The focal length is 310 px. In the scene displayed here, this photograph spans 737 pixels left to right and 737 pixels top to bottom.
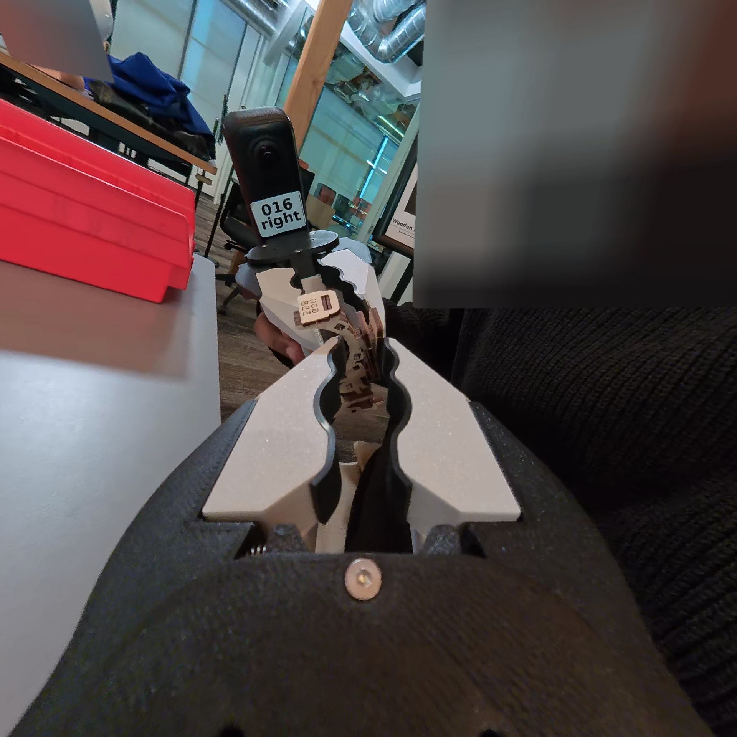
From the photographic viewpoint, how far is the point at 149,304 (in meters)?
0.335

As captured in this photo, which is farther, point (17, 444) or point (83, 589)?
point (17, 444)

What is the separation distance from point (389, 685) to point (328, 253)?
23.1 cm

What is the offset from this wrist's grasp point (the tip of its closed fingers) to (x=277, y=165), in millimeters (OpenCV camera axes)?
(-65, -130, 67)

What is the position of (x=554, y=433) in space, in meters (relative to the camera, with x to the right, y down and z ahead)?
(0.124, 0.044, 0.206)

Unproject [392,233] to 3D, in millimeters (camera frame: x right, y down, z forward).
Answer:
(59, -327, 750)

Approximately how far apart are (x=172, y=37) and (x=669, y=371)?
23.296 ft

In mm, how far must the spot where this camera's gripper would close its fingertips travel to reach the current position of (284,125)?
165

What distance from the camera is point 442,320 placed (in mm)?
387

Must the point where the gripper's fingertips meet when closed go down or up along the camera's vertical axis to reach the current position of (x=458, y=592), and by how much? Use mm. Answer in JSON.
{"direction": "down", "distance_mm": 50}

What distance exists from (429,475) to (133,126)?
1676 mm

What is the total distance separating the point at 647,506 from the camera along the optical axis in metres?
0.160

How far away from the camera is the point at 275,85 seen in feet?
15.862

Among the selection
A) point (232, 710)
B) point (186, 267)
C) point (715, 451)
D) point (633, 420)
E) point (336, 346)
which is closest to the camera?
point (232, 710)

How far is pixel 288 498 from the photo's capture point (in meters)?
0.066

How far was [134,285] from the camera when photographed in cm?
32.4

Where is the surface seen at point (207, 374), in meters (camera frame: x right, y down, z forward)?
(-0.147, 0.006, 0.282)

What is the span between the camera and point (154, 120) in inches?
48.01

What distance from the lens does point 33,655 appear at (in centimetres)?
10.7

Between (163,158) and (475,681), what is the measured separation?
74.28 inches

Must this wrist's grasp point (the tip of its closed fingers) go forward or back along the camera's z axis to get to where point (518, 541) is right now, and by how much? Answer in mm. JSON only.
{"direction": "back", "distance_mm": 93}

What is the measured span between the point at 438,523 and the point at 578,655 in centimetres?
2.9

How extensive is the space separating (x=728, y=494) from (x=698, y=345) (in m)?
0.071

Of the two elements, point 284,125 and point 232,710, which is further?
point 284,125

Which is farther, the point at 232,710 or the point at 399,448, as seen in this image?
the point at 399,448

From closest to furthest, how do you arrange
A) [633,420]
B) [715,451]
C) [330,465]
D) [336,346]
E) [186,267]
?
[330,465] → [336,346] → [715,451] → [633,420] → [186,267]

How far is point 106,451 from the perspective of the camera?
178mm
